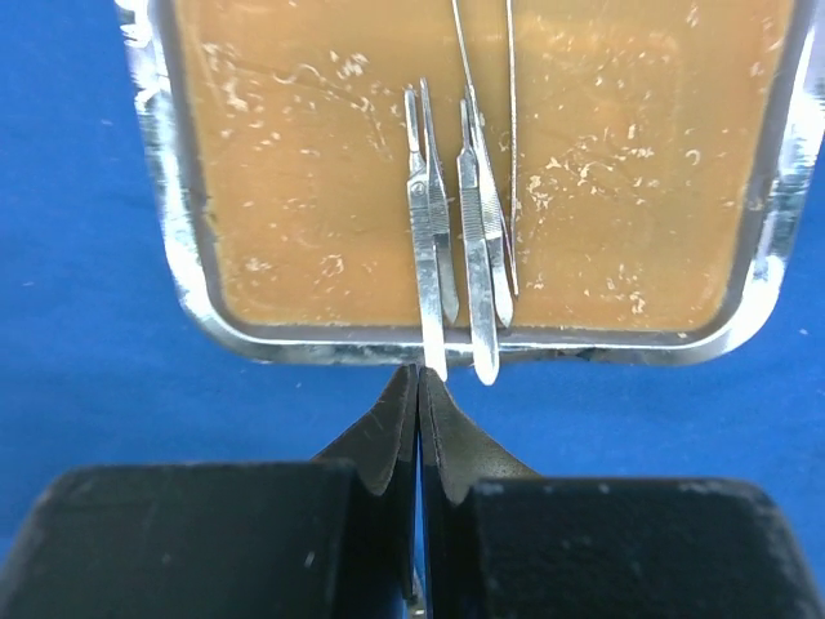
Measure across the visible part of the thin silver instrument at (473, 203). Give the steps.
Physical size: about 12.4 cm
Edges: (465, 99), (488, 385)
Size in pixels = sqrt((488 - 465)^2 + (385 - 99)^2) = 287 px
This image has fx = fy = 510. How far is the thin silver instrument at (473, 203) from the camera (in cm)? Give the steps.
Distance = focal length * physical size / size in pixels = 510 * 12.4 / 287 = 22.0 cm
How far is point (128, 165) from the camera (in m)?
0.218
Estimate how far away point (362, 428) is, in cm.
9.6
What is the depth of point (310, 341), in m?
0.236
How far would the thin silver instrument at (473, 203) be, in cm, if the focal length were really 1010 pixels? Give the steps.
Distance = focal length * physical size / size in pixels = 1010 * 12.4 / 287 = 43.6 cm
